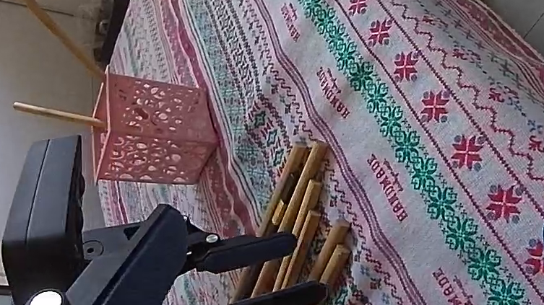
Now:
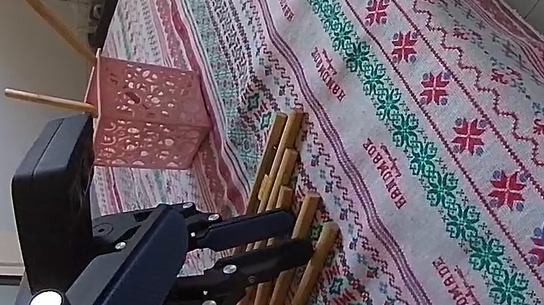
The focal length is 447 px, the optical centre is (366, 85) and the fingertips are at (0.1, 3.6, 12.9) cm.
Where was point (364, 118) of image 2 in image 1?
[368, 135]
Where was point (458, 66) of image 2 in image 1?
[457, 85]
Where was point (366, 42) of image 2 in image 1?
[369, 62]
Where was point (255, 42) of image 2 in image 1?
[261, 61]
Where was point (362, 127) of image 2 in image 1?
[365, 144]
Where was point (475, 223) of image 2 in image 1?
[473, 235]
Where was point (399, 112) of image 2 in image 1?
[401, 129]
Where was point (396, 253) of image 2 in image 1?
[398, 265]
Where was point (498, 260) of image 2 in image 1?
[495, 270]
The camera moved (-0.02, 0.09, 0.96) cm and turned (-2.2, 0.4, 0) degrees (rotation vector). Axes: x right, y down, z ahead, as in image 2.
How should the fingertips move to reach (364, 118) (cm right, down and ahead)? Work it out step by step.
Match in image 1: (368, 135)
Lens distortion: small
Without the rotation = (368, 135) rotated by (2.2, -0.4, 0) degrees = (365, 118)
Disparity in x = 365 − 364 = 1 px, too small to triangulate
Depth by eye ≈ 23.1 cm
Right of the camera = (x − centre x) × depth / focal length = (364 − 366) × 23.1 / 447 = -0.1 cm
Down from the camera = (y − centre y) × depth / focal length = (118 − 85) × 23.1 / 447 = 1.7 cm
Offset = (right, down, depth) − fingertips = (-0.1, 1.7, 23.1) − (0.1, 3.6, 12.9) = (-0.2, -1.9, 10.2) cm
Is that point where the fingertips would close? no
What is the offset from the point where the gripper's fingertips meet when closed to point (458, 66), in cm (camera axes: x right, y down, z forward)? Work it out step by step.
Match in image 1: (457, 85)
Lens distortion: small
Without the rotation = (457, 85) rotated by (2.2, -0.4, 0) degrees = (454, 68)
Disparity in x = 454 − 458 = -4 px, too small to triangulate
Depth by eye ≈ 19.3 cm
Right of the camera = (x − centre x) × depth / focal length = (458 − 366) × 19.3 / 447 = 4.0 cm
Down from the camera = (y − centre y) × depth / focal length = (66 − 85) × 19.3 / 447 = -0.8 cm
Offset = (right, down, depth) − fingertips = (4.0, -0.8, 19.3) − (0.1, 3.6, 12.9) = (3.9, -4.4, 6.4) cm
Is that point where the fingertips would close? no
